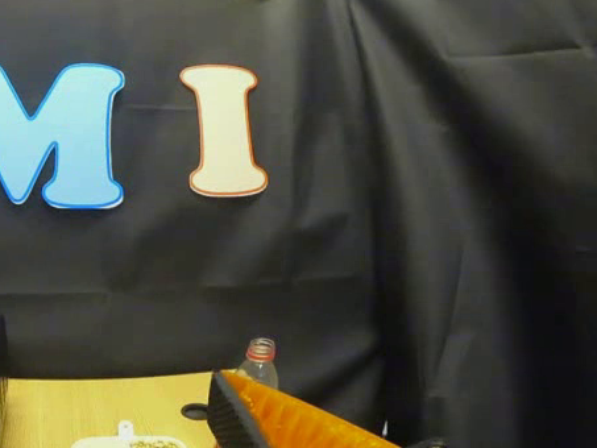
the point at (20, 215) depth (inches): 22.6
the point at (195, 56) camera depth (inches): 30.0
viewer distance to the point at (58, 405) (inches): 19.9
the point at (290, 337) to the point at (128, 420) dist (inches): 16.4
